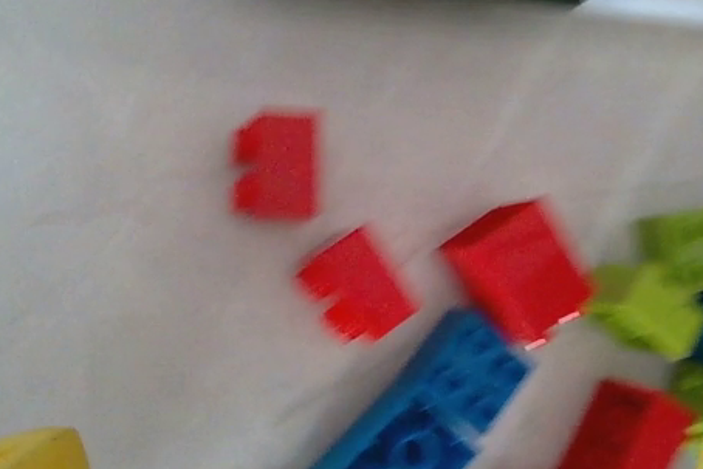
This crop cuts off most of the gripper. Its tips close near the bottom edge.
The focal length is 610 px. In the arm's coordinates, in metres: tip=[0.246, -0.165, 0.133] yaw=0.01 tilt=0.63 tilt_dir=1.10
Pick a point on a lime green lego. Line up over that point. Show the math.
Lime green lego: at (651, 313)
Going straight down, the gripper lands at: (275, 366)
Error right in the picture ≈ 0.125 m
Error up in the picture ≈ 0.017 m
Picture right, in the arm's axes = (cos(yaw), sin(yaw)) = (cos(0.01), sin(0.01)) = (1.000, 0.010)
Picture up, in the arm's axes = (-sin(yaw), cos(yaw)) = (-0.010, 1.000)
Move = error right * picture right + error up * picture up = 0.125 * (1.000, 0.010) + 0.017 * (-0.010, 1.000) = (0.125, 0.018) m
Target = tip + move = (0.246, -0.165) + (0.125, 0.018) = (0.371, -0.147) m
Length of the move = sqrt(0.125^2 + 0.018^2) = 0.126 m
Lined up before the move (within 0.02 m)? 0.126 >= 0.02, so no
